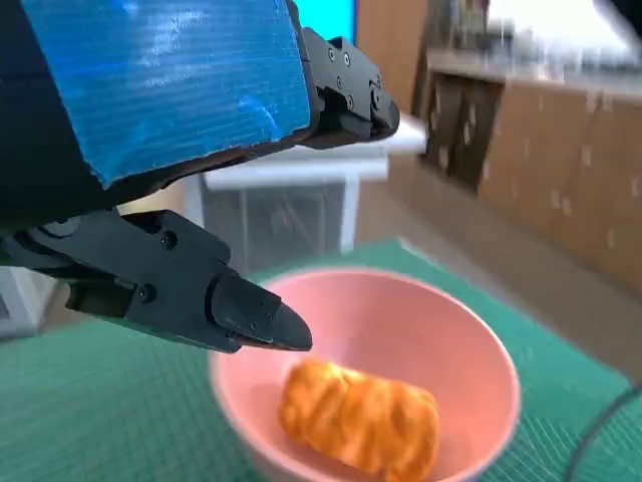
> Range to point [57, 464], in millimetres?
275 millimetres
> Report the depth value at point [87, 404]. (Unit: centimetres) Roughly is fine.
32 centimetres
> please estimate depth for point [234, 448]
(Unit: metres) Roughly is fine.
0.30 metres
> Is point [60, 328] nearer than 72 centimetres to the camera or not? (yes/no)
yes
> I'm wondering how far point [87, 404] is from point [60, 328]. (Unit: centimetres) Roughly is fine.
11 centimetres
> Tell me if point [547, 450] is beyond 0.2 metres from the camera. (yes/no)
yes
